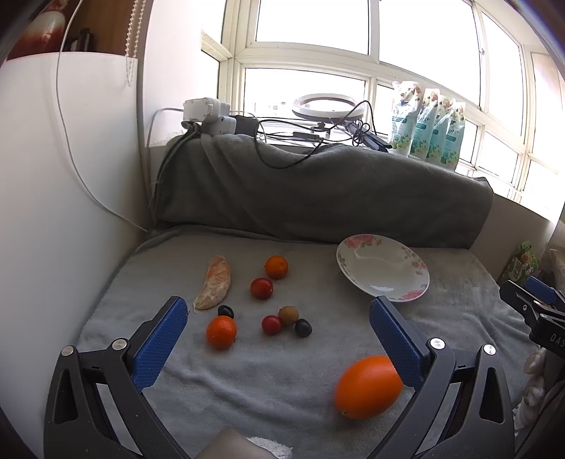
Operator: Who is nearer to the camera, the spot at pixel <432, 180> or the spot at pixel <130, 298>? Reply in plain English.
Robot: From the camera's viewpoint, the closer of the spot at pixel <432, 180> and the spot at pixel <130, 298> is the spot at pixel <130, 298>.
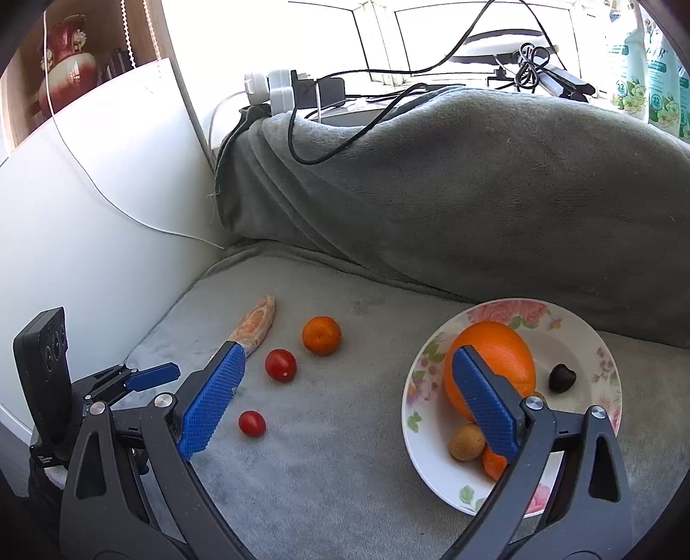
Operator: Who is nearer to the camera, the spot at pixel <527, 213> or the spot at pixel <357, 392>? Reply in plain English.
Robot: From the camera's viewpoint, the closer of the spot at pixel <527, 213> and the spot at pixel <357, 392> is the spot at pixel <527, 213>.
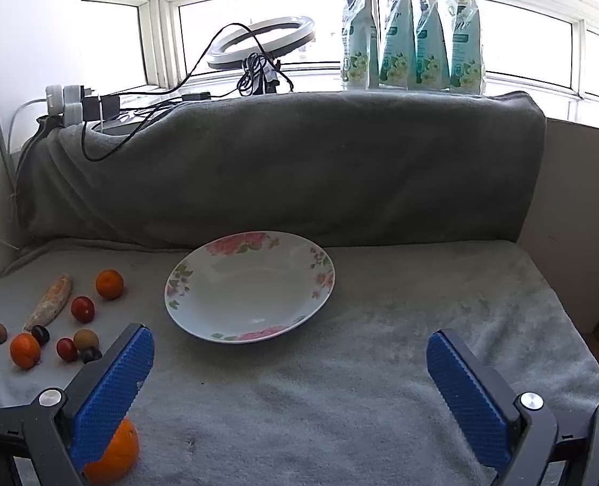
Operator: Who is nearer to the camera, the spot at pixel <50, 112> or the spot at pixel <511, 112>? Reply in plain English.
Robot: From the camera's viewpoint, the closer of the spot at pixel <50, 112> and the spot at pixel <511, 112> is the spot at pixel <511, 112>.
